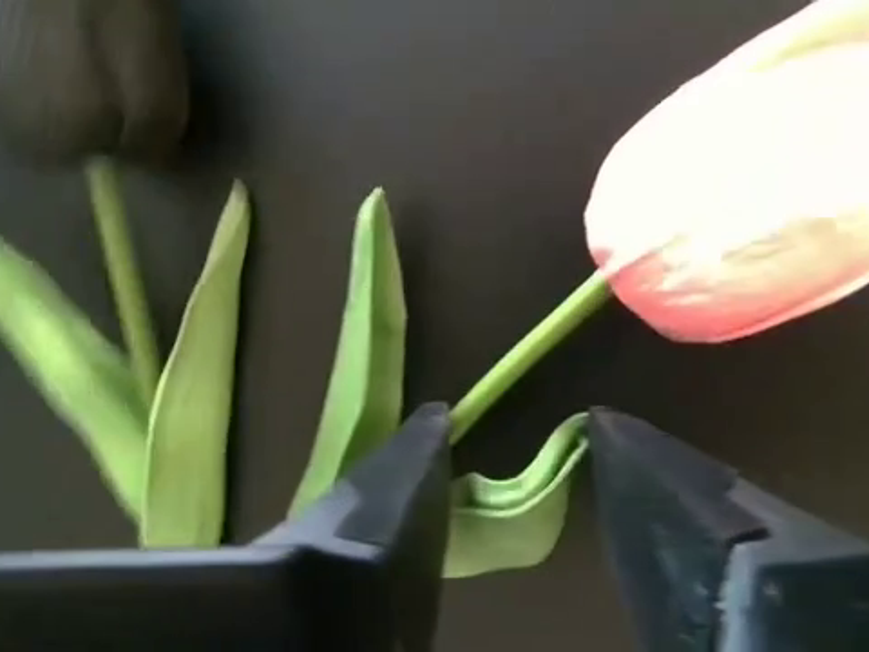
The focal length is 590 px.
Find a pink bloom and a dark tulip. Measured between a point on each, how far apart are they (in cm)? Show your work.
Pink bloom: at (783, 182), depth ≈ 7.3 cm
Dark tulip: at (62, 66), depth ≈ 9.7 cm
Gap in the image plane ≈ 11.0 cm
Depth gap = 9.7 − 7.3 = 2.4 cm
Straight-line distance = √(gap in the image plane² + depth gap²) = √(11.0² + 2.4²) = 11.3 cm
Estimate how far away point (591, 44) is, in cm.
9.6
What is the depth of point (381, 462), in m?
0.078
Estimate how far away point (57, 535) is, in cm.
15.3
